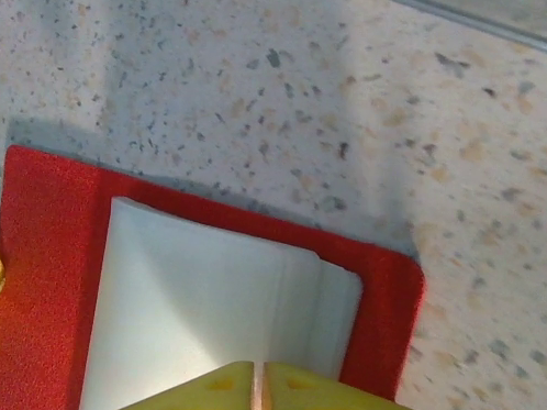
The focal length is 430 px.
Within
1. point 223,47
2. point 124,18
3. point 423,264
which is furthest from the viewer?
point 124,18

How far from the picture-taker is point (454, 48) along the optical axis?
0.084 meters

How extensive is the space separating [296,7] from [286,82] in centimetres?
1.8

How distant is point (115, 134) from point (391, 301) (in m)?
0.096

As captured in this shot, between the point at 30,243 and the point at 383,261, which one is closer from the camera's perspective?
the point at 383,261

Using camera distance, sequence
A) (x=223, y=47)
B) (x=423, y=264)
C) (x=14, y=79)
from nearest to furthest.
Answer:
(x=423, y=264), (x=223, y=47), (x=14, y=79)

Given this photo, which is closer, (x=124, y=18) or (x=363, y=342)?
(x=363, y=342)

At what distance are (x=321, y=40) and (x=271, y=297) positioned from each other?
0.059 meters

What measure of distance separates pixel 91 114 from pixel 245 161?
0.065 m

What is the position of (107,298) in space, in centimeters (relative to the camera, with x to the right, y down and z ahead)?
(-4.8, 2.7, 12.1)

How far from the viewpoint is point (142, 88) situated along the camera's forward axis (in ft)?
0.420

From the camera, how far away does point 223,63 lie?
0.113 metres

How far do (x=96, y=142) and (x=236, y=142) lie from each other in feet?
0.185

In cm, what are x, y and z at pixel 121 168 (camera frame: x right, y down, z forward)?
(-4.7, -1.1, 13.1)

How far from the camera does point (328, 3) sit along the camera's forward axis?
0.099 meters

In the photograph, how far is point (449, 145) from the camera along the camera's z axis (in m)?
0.084

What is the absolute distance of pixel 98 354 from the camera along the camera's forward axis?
0.123 m

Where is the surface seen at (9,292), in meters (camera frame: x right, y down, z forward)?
(-0.101, 0.033, 0.157)

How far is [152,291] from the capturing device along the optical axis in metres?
0.111

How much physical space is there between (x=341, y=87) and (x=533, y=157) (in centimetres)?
4.0

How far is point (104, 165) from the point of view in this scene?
0.443 ft

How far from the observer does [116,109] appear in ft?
0.438
